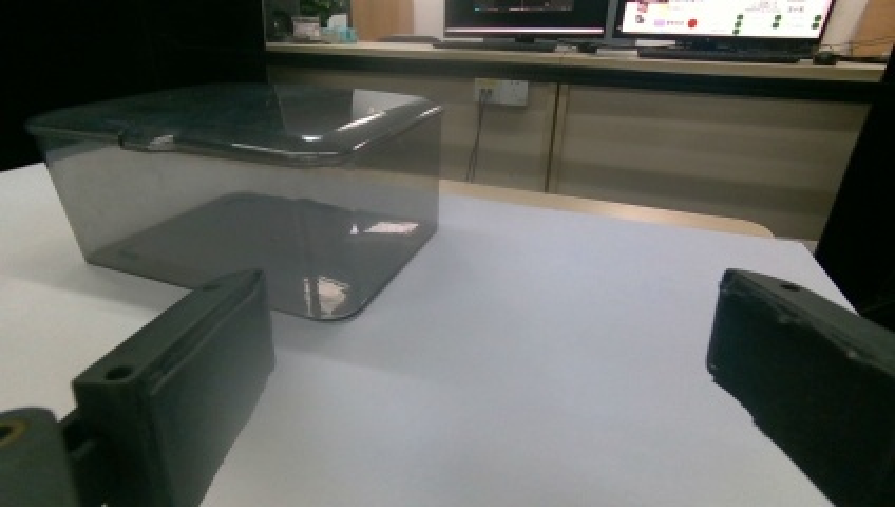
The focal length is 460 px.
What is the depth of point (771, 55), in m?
1.362
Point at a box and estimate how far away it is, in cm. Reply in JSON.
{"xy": [243, 180], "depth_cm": 24.1}
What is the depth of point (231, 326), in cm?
7.4
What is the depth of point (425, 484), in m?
0.178
